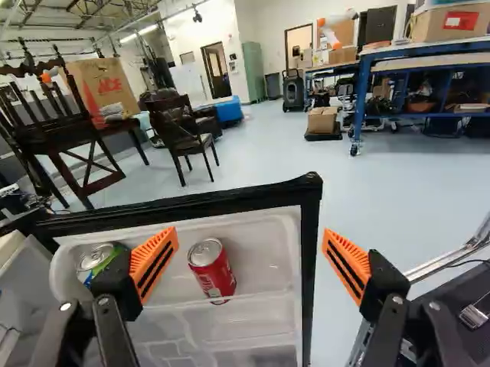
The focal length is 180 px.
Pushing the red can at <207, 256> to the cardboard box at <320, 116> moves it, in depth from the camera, farther
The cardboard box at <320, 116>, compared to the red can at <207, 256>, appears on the right side in the image.
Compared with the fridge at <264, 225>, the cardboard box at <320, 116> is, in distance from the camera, farther.
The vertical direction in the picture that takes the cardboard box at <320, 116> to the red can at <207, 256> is down.
